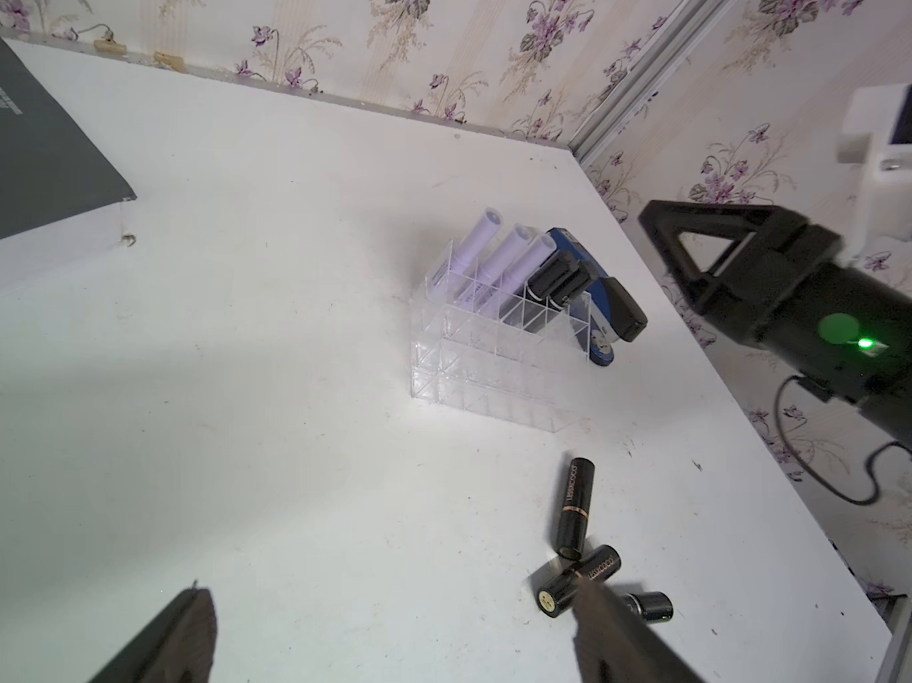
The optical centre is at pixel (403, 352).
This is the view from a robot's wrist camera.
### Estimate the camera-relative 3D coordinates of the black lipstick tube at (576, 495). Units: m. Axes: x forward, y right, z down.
(0.355, 0.142, 0.106)

